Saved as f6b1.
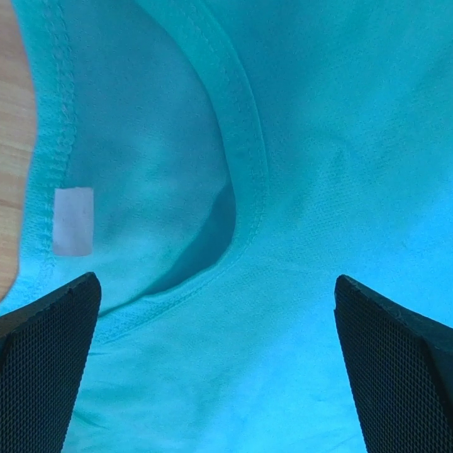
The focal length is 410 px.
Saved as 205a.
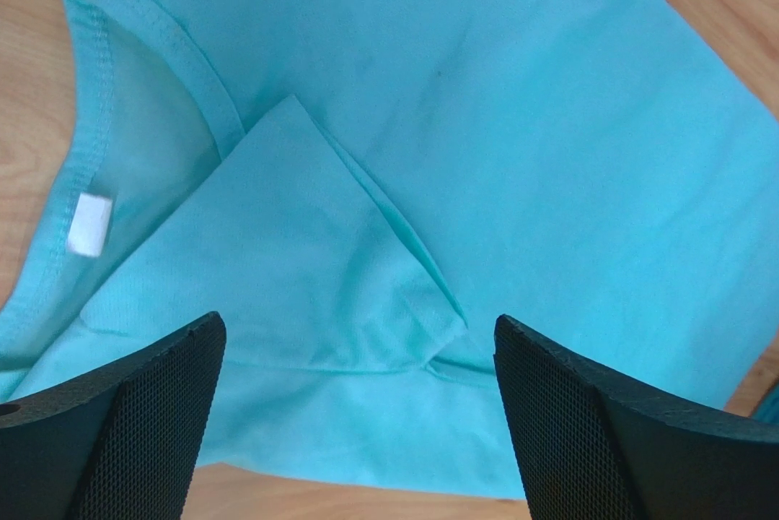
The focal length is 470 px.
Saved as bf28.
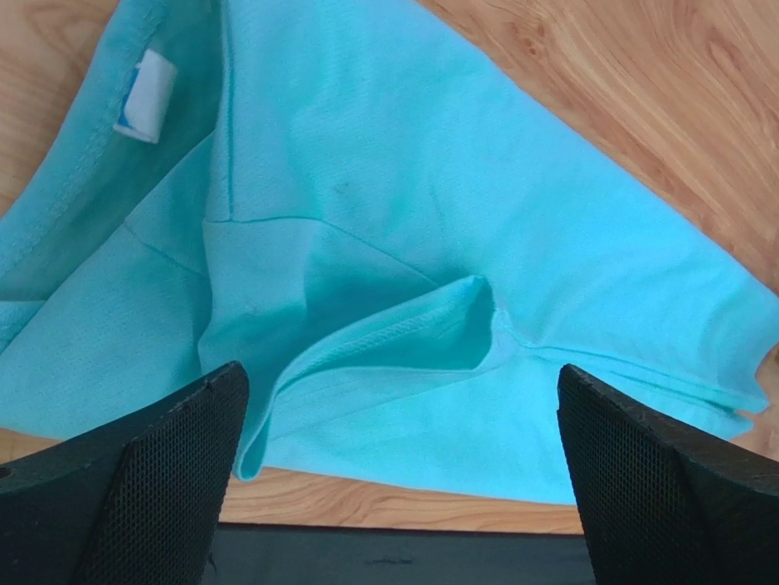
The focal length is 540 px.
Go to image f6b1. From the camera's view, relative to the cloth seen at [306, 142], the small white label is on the left.
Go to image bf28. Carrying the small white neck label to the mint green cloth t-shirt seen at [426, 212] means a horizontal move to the right in the frame.
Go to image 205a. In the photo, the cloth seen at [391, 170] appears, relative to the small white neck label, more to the right.
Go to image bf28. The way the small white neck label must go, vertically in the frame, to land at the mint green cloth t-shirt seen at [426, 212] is down.
